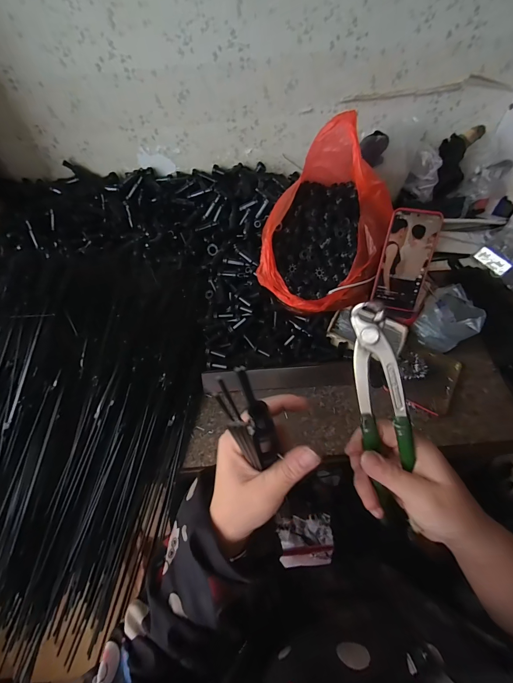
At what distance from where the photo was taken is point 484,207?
2.497 ft

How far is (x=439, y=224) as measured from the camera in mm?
487

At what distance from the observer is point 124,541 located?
0.40 m

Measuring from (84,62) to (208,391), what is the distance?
2.172 feet

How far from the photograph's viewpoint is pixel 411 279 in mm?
519

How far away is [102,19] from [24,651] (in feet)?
3.07

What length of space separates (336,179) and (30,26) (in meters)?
0.60

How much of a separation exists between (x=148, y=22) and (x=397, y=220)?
564mm

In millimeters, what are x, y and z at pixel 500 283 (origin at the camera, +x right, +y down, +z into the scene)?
(513, -122, 636)

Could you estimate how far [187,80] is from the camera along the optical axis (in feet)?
1.98

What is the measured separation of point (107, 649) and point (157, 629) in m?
0.06

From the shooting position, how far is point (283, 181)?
72.9cm

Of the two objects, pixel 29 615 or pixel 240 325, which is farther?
pixel 240 325

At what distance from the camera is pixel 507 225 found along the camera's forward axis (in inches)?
28.20

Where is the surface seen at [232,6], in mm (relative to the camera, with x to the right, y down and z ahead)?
(-42, -585, 526)

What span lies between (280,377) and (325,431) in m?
0.11

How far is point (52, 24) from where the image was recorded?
526mm

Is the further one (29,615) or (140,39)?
(140,39)

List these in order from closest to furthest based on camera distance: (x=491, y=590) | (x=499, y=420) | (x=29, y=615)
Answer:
(x=491, y=590), (x=29, y=615), (x=499, y=420)

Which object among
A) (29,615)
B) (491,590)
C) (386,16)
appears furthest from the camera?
(386,16)

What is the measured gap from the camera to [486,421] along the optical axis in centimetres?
47.3

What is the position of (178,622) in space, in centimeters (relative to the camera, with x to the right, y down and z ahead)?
(-6.2, 22.5, 24.2)

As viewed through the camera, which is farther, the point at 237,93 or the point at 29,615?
the point at 237,93
